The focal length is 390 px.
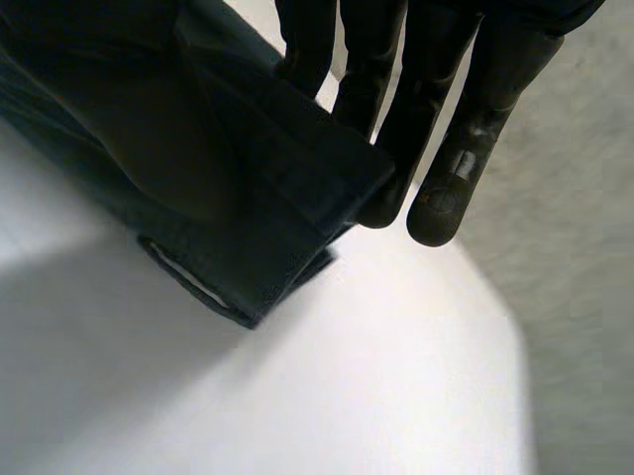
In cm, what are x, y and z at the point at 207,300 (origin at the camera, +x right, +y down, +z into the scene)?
(-5.6, 3.5, 20.7)

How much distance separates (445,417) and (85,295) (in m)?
0.31

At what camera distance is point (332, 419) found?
0.24 meters

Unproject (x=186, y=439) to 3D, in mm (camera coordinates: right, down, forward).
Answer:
(-55, 89, 168)

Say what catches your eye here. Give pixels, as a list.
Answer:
- shorts (257,198)

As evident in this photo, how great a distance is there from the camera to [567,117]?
0.52m

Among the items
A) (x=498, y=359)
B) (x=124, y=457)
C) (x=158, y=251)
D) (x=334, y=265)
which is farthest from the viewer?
(x=498, y=359)

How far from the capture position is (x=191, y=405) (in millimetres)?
178

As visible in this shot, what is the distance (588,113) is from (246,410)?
558 millimetres

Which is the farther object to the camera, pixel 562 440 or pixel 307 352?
pixel 562 440

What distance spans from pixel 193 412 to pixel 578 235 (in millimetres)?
582

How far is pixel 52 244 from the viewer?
0.17 m

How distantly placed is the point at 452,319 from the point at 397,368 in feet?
0.54

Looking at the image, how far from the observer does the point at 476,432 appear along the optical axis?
0.37m

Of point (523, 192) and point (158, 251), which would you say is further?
point (523, 192)

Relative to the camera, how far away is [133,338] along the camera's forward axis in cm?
17.5

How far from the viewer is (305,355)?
0.826 ft

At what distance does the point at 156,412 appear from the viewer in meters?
0.17
